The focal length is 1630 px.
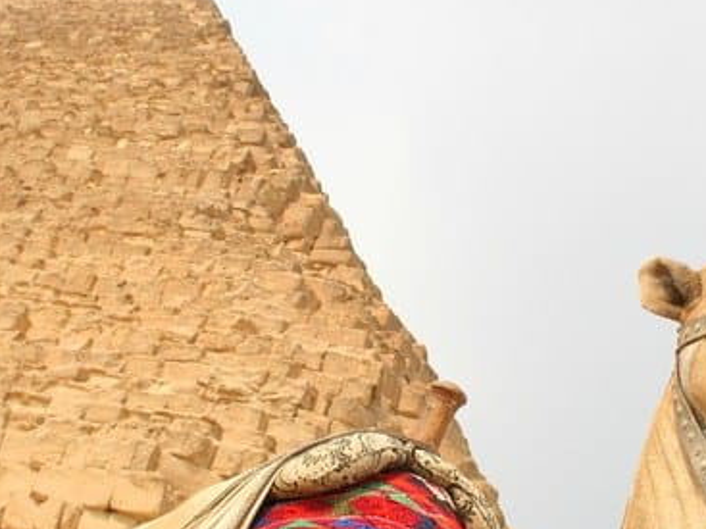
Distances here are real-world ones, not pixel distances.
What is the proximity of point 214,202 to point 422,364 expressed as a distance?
116 inches

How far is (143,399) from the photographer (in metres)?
10.3

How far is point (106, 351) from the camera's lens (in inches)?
463

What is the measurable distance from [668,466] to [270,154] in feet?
47.1

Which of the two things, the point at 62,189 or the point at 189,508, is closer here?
the point at 189,508

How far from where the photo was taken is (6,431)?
9.05 meters

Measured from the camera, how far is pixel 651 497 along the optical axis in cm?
202

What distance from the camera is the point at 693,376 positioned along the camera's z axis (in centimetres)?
200

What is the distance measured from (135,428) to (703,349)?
25.2 ft

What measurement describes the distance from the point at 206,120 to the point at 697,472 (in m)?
15.5

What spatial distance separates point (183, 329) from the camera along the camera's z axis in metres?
11.7

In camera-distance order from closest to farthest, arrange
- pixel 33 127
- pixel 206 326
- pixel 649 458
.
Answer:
pixel 649 458 → pixel 206 326 → pixel 33 127

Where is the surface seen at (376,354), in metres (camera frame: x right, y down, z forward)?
(0.15, 0.59, 10.69)

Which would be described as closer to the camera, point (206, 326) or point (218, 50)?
point (206, 326)

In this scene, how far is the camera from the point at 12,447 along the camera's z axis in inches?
347

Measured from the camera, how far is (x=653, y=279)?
7.07 ft

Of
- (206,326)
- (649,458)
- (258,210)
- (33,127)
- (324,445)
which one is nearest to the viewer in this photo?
(649,458)

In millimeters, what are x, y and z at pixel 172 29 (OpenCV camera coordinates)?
(-2327, -3030, 21446)

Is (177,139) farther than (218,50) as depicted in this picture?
No

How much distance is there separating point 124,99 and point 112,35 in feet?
10.9

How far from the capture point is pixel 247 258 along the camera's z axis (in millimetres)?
13203

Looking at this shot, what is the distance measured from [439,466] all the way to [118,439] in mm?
6187

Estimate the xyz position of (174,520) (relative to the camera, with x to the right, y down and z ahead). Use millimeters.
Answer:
(-321, 460, 2948)
